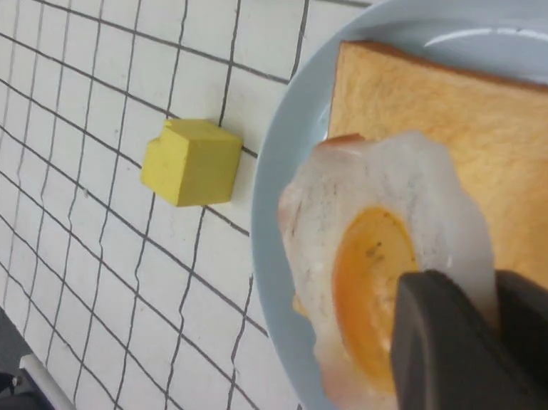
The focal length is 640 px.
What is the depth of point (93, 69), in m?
0.449
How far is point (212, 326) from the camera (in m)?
0.346
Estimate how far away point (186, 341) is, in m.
0.366
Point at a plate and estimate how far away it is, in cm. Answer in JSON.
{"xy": [519, 30], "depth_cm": 21.2}
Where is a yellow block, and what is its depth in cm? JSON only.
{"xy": [195, 151], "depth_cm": 31.0}
